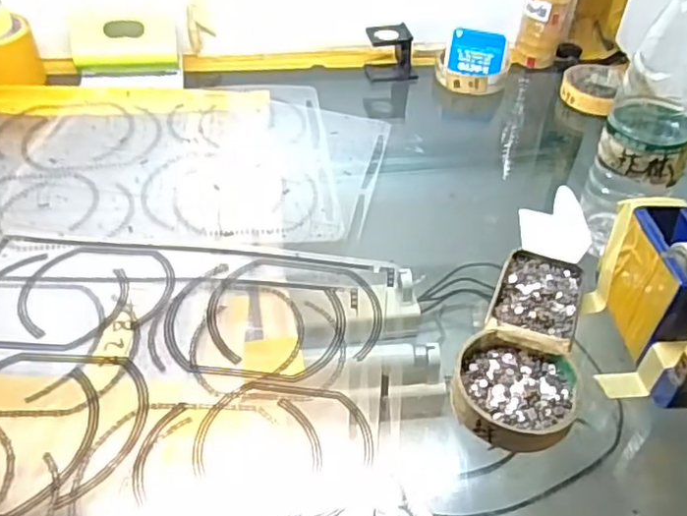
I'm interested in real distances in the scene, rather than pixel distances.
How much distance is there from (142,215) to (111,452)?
21.7 centimetres

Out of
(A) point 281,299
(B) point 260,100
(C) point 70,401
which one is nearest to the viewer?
(C) point 70,401

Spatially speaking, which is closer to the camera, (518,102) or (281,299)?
(281,299)

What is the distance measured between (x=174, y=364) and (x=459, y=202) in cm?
53.6

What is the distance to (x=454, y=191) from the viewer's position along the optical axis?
87.8 cm

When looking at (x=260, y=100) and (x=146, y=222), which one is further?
(x=260, y=100)

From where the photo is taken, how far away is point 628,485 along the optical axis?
21.53 inches

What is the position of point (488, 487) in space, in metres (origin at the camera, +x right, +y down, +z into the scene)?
(0.129, 0.203, 0.546)

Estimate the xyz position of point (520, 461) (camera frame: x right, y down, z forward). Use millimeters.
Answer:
(161, 185, 560)

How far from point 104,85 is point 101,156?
131 millimetres

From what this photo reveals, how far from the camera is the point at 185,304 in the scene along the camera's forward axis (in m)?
0.453

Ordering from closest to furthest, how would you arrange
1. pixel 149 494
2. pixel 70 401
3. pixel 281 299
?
pixel 149 494 → pixel 70 401 → pixel 281 299

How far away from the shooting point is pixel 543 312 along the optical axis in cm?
45.7

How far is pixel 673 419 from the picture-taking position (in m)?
0.594

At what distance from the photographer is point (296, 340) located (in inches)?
17.04

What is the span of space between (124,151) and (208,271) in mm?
186

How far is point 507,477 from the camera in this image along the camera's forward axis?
1.807ft

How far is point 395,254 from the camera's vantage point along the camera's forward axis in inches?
30.45

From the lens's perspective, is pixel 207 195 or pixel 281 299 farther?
pixel 207 195

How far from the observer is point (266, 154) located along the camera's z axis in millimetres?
593

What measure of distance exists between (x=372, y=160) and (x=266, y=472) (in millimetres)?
333

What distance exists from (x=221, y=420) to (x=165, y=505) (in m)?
0.057

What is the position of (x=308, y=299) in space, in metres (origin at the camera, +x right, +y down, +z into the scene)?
(-0.024, 0.030, 0.464)
